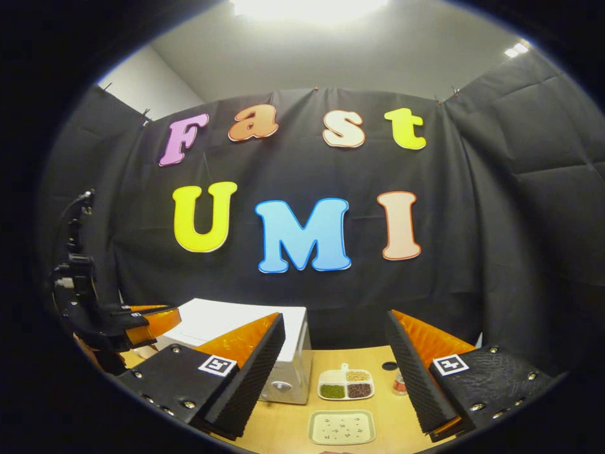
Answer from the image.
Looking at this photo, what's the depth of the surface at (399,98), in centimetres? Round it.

78 centimetres, roughly.

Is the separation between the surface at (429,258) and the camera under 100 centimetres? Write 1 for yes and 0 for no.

1

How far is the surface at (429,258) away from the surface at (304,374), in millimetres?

Looks like 680 millimetres.

